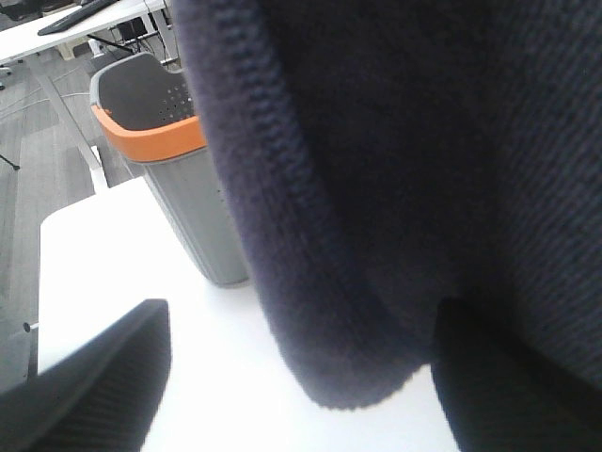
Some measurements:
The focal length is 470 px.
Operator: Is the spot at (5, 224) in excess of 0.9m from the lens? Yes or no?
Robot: yes
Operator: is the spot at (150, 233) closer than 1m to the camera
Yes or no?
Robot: yes
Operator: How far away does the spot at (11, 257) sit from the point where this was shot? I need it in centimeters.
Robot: 199.8cm
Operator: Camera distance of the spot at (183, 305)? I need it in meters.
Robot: 0.499m
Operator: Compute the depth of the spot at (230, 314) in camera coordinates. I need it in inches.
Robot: 18.6in
